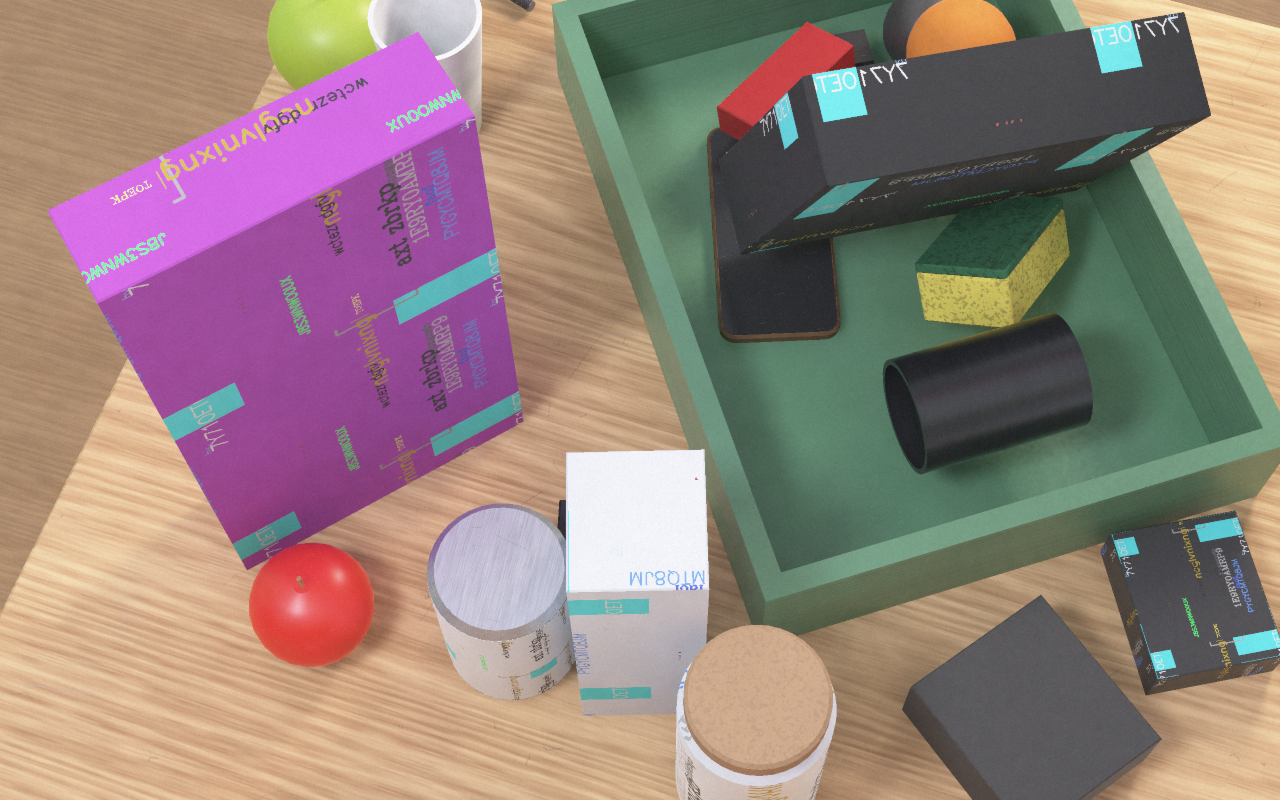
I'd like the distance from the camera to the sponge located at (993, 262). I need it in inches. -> 42.3 inches, roughly.
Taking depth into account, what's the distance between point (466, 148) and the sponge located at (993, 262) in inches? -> roughly 13.8 inches
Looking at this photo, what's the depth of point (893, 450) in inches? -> About 43.8 inches.
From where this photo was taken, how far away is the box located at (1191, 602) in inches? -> Around 41.1 inches.
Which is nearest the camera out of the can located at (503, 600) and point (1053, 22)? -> I'd say the can located at (503, 600).
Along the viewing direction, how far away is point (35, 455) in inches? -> Close to 82.1 inches.
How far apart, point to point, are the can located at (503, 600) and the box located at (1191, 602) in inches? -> About 14.8 inches.
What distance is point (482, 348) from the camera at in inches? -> That's 40.2 inches.
